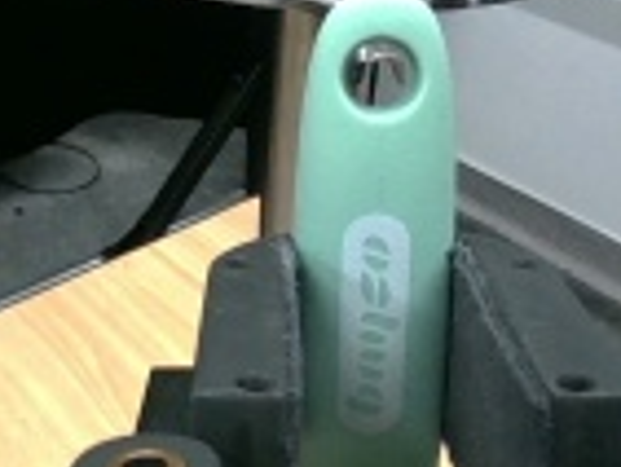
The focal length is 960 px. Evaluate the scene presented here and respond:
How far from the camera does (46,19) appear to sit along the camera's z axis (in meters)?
1.761

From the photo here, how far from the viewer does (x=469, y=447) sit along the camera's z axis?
9.6 cm

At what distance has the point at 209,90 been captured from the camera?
2168 mm

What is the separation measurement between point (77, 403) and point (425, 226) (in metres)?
0.531

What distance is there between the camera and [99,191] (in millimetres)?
1916

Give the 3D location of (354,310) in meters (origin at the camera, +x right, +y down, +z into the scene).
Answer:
(0.005, 0.008, 0.103)

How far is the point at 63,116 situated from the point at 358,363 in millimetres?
1880

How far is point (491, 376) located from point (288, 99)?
0.299 ft

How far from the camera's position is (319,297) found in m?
0.104

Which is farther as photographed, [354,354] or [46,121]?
[46,121]

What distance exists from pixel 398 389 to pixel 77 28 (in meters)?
1.821

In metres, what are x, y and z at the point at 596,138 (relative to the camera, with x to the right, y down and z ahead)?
(0.491, -0.162, 1.661)

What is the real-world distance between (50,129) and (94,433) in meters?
1.417

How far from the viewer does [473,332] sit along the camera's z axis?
3.65 inches

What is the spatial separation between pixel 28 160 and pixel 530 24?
3.421 feet

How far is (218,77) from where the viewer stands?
2.161 metres

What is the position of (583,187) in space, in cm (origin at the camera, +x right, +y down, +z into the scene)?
(48.6, -8.2, 172.0)

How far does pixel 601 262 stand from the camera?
1737 millimetres

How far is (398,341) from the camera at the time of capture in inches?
4.10

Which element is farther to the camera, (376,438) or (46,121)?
(46,121)
